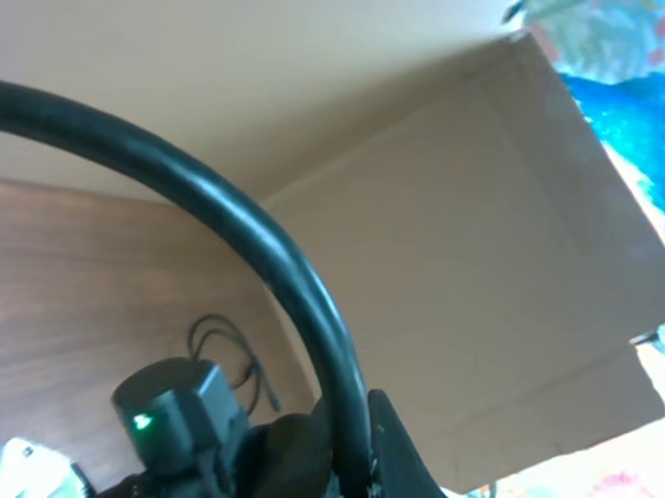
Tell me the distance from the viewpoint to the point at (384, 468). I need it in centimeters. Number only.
6.0

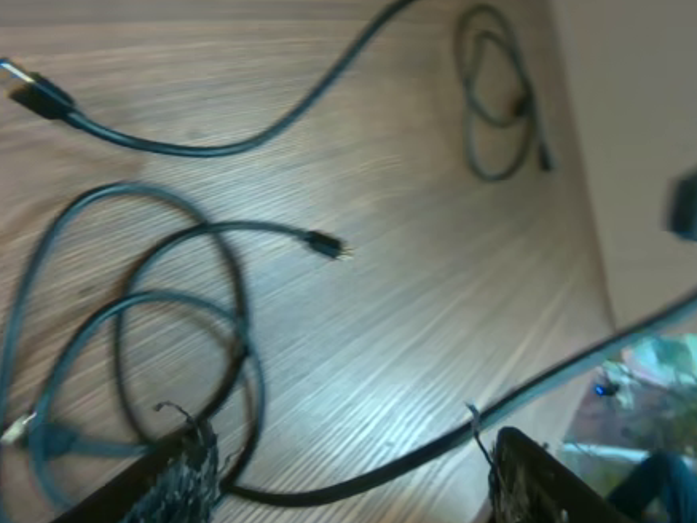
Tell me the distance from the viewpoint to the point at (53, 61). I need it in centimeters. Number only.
24.9

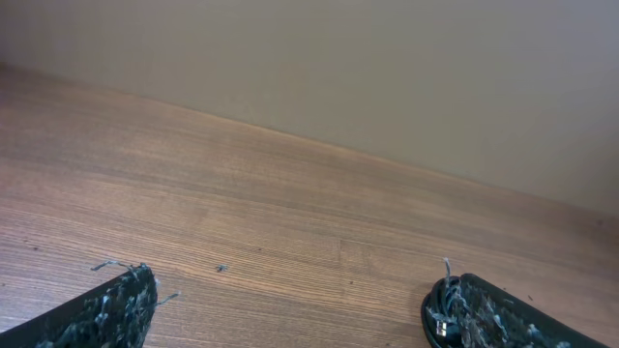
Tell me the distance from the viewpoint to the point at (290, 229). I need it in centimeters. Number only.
38.0

